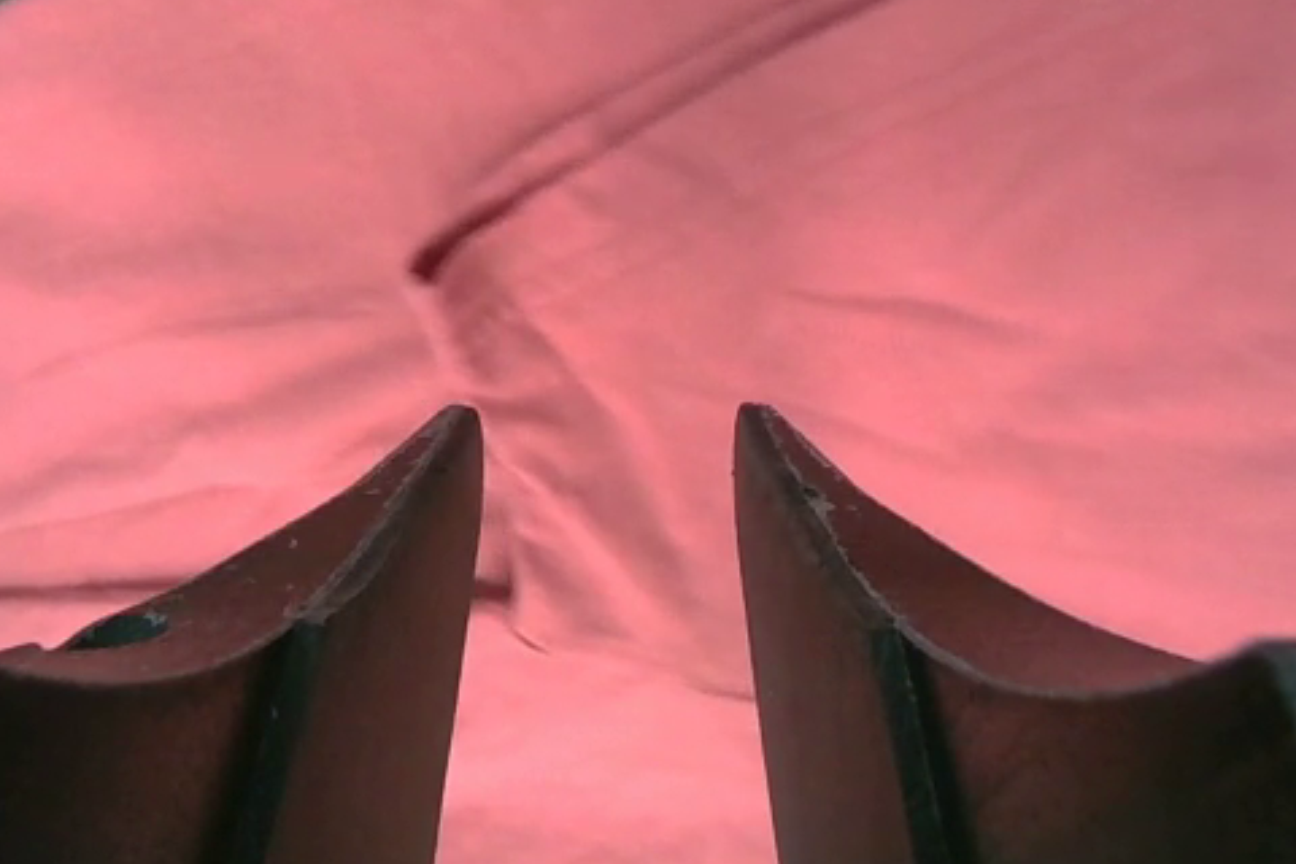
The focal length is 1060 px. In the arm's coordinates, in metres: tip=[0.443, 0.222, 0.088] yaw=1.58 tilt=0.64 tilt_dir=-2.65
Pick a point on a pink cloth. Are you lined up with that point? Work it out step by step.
Pink cloth: at (660, 139)
Where the gripper would land if lowered straight down: (710, 294)
Error right in the image ≈ -0.011 m
Error up in the image ≈ 0.030 m
Image right, in the arm's axes = (cos(yaw), sin(yaw)) = (cos(1.58), sin(1.58)) = (-0.009, 1.000)
Image up, in the arm's axes = (-sin(yaw), cos(yaw)) = (-1.000, -0.009)
Move = error right · image right + error up · image up = -0.011 · (-0.009, 1.000) + 0.030 · (-1.000, -0.009) = (-0.030, -0.011) m
New position = tip + move = (0.443, 0.222) + (-0.030, -0.011) = (0.413, 0.211) m
Distance to move = √((-0.030)² + (-0.011)²) = 0.032 m
Lined up (within 0.02 m)? 0.032 ≥ 0.02, so no
